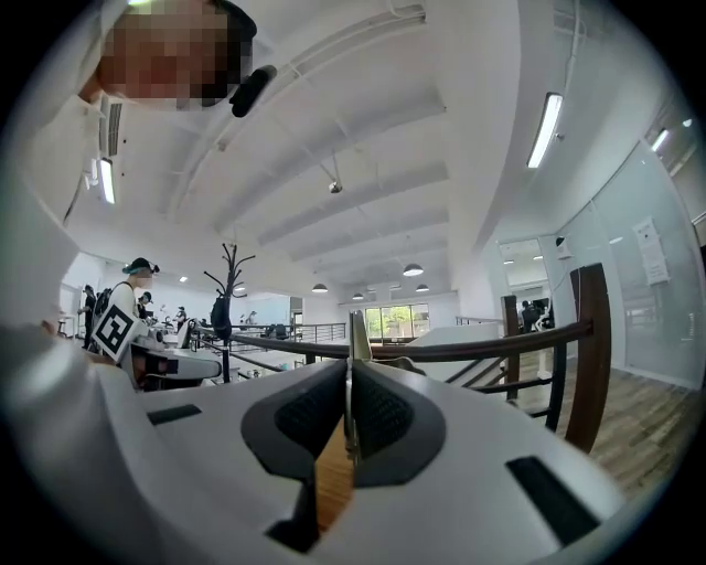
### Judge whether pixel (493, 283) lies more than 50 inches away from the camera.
Yep

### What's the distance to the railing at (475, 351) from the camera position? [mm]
636 millimetres

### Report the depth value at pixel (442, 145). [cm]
208.1 centimetres

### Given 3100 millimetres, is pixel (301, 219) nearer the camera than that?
Nope

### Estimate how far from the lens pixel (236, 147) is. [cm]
182.2 centimetres

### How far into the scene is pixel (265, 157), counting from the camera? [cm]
214.6 centimetres

